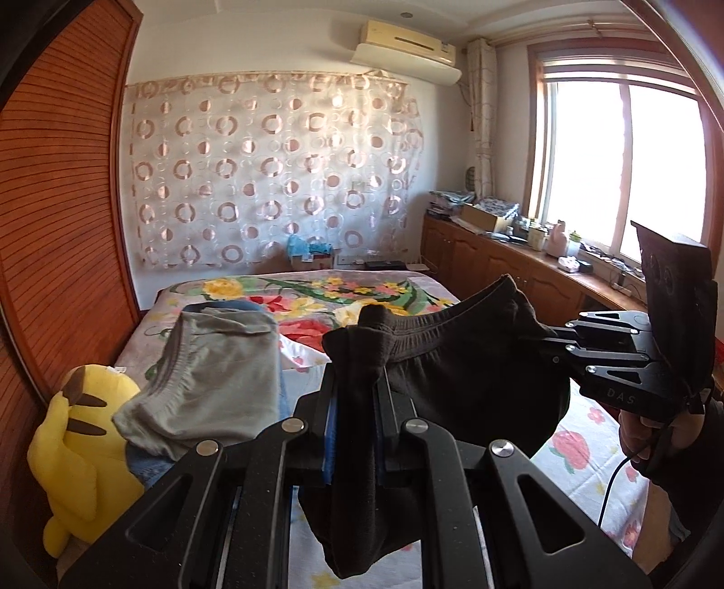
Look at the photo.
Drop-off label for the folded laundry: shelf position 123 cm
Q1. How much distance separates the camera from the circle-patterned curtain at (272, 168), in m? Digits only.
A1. 1.65

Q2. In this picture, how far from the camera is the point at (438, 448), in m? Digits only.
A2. 0.06

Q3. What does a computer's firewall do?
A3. It monitors network traffic and blocks connections that aren't allowed by its rules.

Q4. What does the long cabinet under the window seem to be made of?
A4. It seems to be made of wood.

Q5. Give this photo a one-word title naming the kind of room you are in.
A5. Bedroom

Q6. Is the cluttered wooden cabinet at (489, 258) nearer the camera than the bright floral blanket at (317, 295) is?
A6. no

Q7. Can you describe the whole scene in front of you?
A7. A dark garment is being held up over a bed with flowery bedding, with a grey garment piled on the left beside a yellow plush toy. Behind the bed hangs a curtain with a circle pattern, and an air conditioner is mounted high on the wall. On the right, a bright window sits above a long cabinet covered with assorted items.

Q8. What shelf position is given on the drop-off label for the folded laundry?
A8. The label gives a shelf position of 123 cm.

